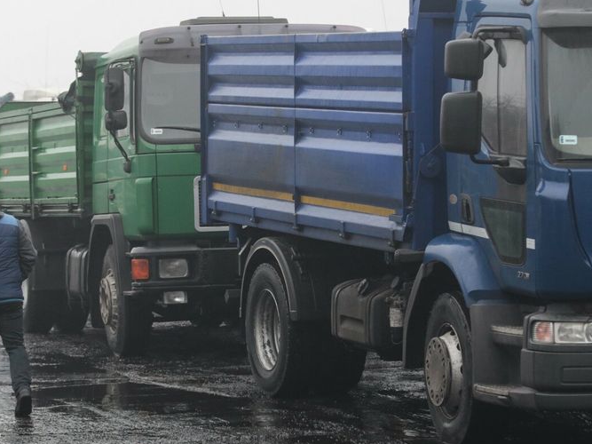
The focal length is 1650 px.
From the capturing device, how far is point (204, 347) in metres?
16.8

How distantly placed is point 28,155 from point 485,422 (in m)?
10.2

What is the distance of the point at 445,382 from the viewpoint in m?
9.81

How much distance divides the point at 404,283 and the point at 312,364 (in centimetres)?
179

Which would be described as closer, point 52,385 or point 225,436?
point 225,436

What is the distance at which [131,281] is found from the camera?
1522 centimetres

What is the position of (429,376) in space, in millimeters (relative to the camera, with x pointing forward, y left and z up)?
(10086, -812, -939)

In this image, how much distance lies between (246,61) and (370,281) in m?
2.39

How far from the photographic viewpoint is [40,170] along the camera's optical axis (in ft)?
60.2

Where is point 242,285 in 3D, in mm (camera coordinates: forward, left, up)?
(13173, 425, -507)

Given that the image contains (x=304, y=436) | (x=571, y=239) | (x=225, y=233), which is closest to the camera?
(x=571, y=239)

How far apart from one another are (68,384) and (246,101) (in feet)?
9.44

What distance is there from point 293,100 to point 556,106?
3.31 metres

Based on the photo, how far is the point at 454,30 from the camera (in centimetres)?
1002

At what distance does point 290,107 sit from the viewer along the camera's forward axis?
470 inches

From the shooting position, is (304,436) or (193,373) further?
(193,373)

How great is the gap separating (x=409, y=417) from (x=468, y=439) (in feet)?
5.45

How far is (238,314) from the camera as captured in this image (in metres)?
16.7

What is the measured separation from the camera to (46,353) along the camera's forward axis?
54.3 ft

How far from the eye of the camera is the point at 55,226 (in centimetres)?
1844

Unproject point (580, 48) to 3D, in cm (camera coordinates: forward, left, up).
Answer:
(899, -154, 94)

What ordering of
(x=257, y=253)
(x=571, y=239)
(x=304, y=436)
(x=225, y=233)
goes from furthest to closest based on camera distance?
(x=225, y=233) → (x=257, y=253) → (x=304, y=436) → (x=571, y=239)
